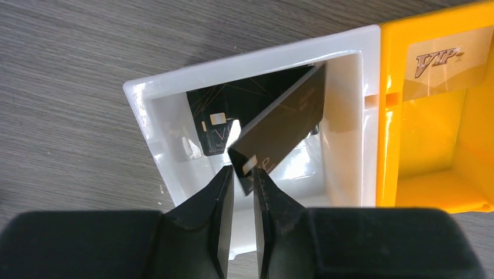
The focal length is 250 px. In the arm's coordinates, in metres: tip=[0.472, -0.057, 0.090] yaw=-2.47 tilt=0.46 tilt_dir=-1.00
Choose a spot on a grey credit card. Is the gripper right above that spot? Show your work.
Grey credit card: pixel (271, 135)
Where the gripper would land: (241, 171)
Gap right in the image ≈ 0.018 m
Gap up in the image ≈ 0.019 m
Image right, in the arm's axes = (cos(yaw), sin(yaw)) = (cos(-2.47), sin(-2.47)) = (-0.783, -0.622)
Image up, in the arm's axes = (-sin(yaw), cos(yaw)) = (0.622, -0.783)
Move = gap right × image right + gap up × image up = 0.018 × (-0.783, -0.622) + 0.019 × (0.622, -0.783) = (-0.002, -0.026) m
Target = tip + move = (0.472, -0.057) + (-0.002, -0.026) = (0.470, -0.083) m
Length of the move = √((-0.002)² + (-0.026)²) = 0.026 m
Lined up (within 0.02 m)? 0.026 ≥ 0.02, so no
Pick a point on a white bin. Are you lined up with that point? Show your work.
White bin: pixel (324, 174)
Where the gripper would land: (241, 171)
Gap right in the image ≈ 0.079 m
Gap up in the image ≈ -0.046 m
Image right, in the arm's axes = (cos(yaw), sin(yaw)) = (cos(-2.47), sin(-2.47)) = (-0.783, -0.622)
Image up, in the arm's axes = (-sin(yaw), cos(yaw)) = (0.622, -0.783)
Move = gap right × image right + gap up × image up = 0.079 × (-0.783, -0.622) + (-0.046) × (0.622, -0.783) = (-0.090, -0.013) m
Target = tip + move = (0.472, -0.057) + (-0.090, -0.013) = (0.382, -0.070) m
Length of the move = √((-0.090)² + (-0.013)²) = 0.091 m
Lined up (within 0.02 m)? 0.091 ≥ 0.02, so no
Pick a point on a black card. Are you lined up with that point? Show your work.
Black card: pixel (229, 102)
Where the gripper would land: (241, 171)
Gap right in the image ≈ -0.007 m
Gap up in the image ≈ 0.028 m
Image right, in the arm's axes = (cos(yaw), sin(yaw)) = (cos(-2.47), sin(-2.47)) = (-0.783, -0.622)
Image up, in the arm's axes = (-sin(yaw), cos(yaw)) = (0.622, -0.783)
Move = gap right × image right + gap up × image up = -0.007 × (-0.783, -0.622) + 0.028 × (0.622, -0.783) = (0.023, -0.018) m
Target = tip + move = (0.472, -0.057) + (0.023, -0.018) = (0.495, -0.075) m
Length of the move = √(0.023² + (-0.018)²) = 0.029 m
Lined up (within 0.02 m)? 0.029 ≥ 0.02, so no
